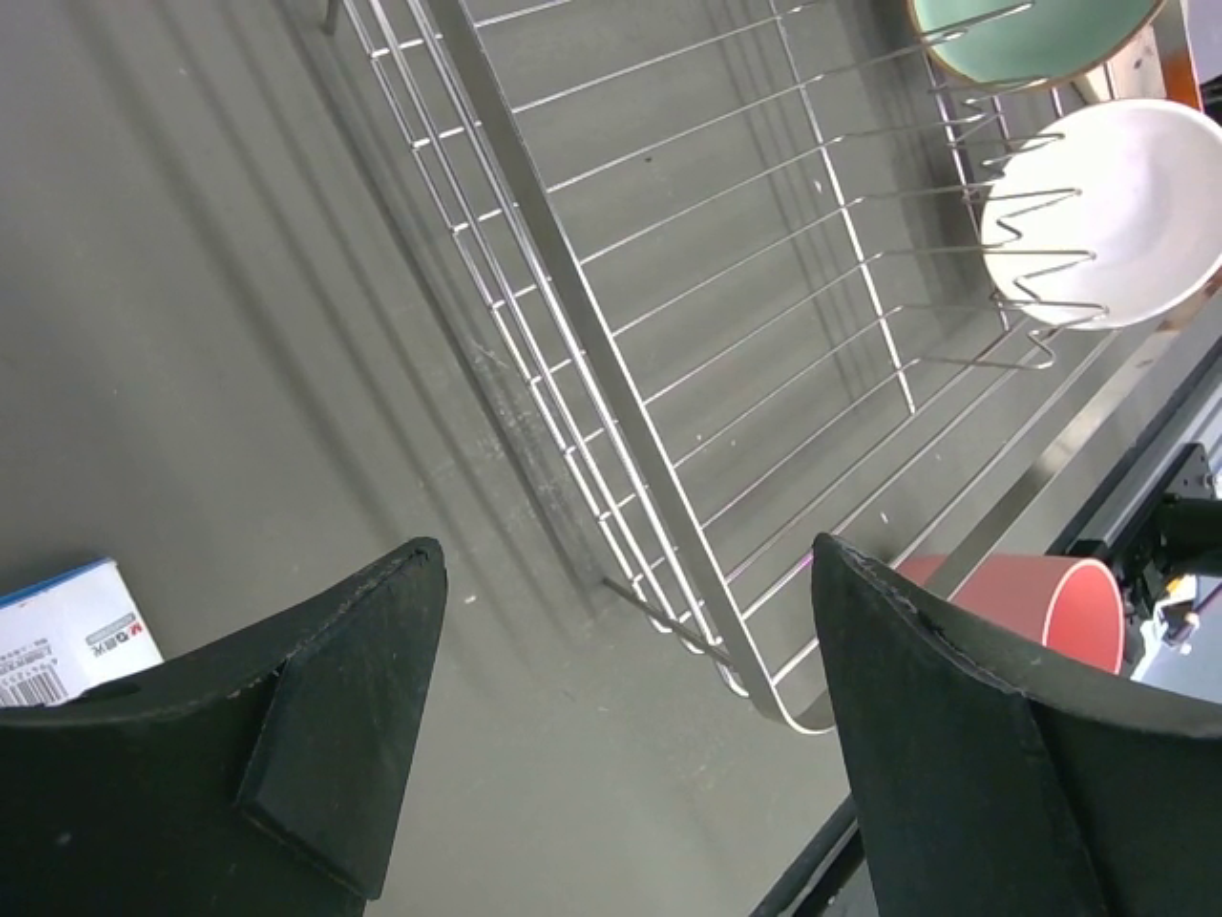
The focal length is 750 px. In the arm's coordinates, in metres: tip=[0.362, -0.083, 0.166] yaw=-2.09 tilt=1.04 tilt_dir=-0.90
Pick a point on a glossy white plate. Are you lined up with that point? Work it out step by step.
Glossy white plate: at (1127, 172)
Going straight down, the gripper lands at: (416, 530)
Error right in the image ≈ 0.343 m
Error up in the image ≈ 0.180 m
Image right, in the arm's axes = (cos(yaw), sin(yaw)) = (cos(-2.09), sin(-2.09)) = (-0.496, -0.868)
Image up, in the arm's axes = (-sin(yaw), cos(yaw)) = (0.868, -0.496)
Move = error right · image right + error up · image up = 0.343 · (-0.496, -0.868) + 0.180 · (0.868, -0.496) = (-0.014, -0.387) m
Goal = tip + move = (0.362, -0.083) + (-0.014, -0.387) = (0.348, -0.470) m
Length of the move = √((-0.014)² + (-0.387)²) = 0.387 m
Lined up (within 0.02 m)? 0.387 ≥ 0.02, so no
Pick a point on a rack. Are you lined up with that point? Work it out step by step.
Rack: at (711, 211)
Going straight down, the gripper lands at: (416, 530)
Error right in the image ≈ 0.137 m
Error up in the image ≈ 0.146 m
Image right, in the arm's axes = (cos(yaw), sin(yaw)) = (cos(-2.09), sin(-2.09)) = (-0.496, -0.868)
Image up, in the arm's axes = (-sin(yaw), cos(yaw)) = (0.868, -0.496)
Move = error right · image right + error up · image up = 0.137 · (-0.496, -0.868) + 0.146 · (0.868, -0.496) = (0.059, -0.191) m
Goal = tip + move = (0.362, -0.083) + (0.059, -0.191) = (0.421, -0.274) m
Length of the move = √(0.059² + (-0.191)²) = 0.200 m
Lined up (within 0.02 m)? 0.200 ≥ 0.02, so no
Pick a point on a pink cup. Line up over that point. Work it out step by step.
Pink cup: at (1028, 597)
Going straight down, the gripper lands at: (416, 530)
Error right in the image ≈ 0.255 m
Error up in the image ≈ -0.034 m
Image right, in the arm's axes = (cos(yaw), sin(yaw)) = (cos(-2.09), sin(-2.09)) = (-0.496, -0.868)
Image up, in the arm's axes = (-sin(yaw), cos(yaw)) = (0.868, -0.496)
Move = error right · image right + error up · image up = 0.255 · (-0.496, -0.868) + (-0.034) · (0.868, -0.496) = (-0.156, -0.204) m
Goal = tip + move = (0.362, -0.083) + (-0.156, -0.204) = (0.206, -0.287) m
Length of the move = √((-0.156)² + (-0.204)²) = 0.257 m
Lined up already (within 0.02 m)? 0.257 ≥ 0.02, so no
